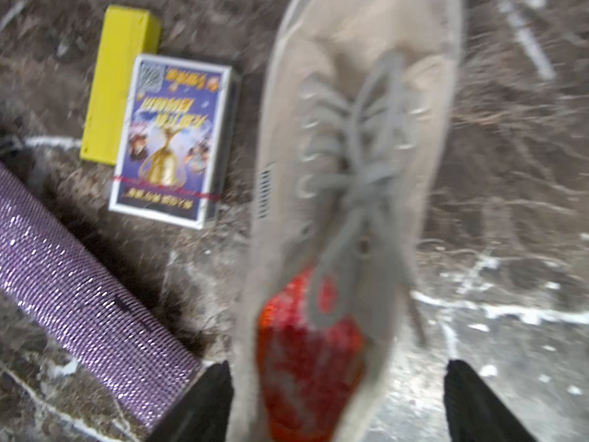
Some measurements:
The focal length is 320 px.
(1) Judging by the image, which way, down or up, should the small box near (178, 124) go to reach the shoe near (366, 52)?
Solution: up
(2) Does moving the shoelace to where the yellow block near (130, 37) is mean moving it farther from the camera or closer to the camera?
Solution: farther
(3) The small box near (178, 124) is where the shoelace has to end up. Which way does it move, left or right?
Solution: left
(4) Estimate the width of the small box near (178, 124): is it below 10 cm?
Solution: yep
(5) Relative to the small box near (178, 124), which way is the shoe in the photo: right or left?
Solution: right
(6) Pretend the robot grabs the shoelace and brings it to the yellow block near (130, 37). Does the gripper carry it left or right in the frame?
Solution: left
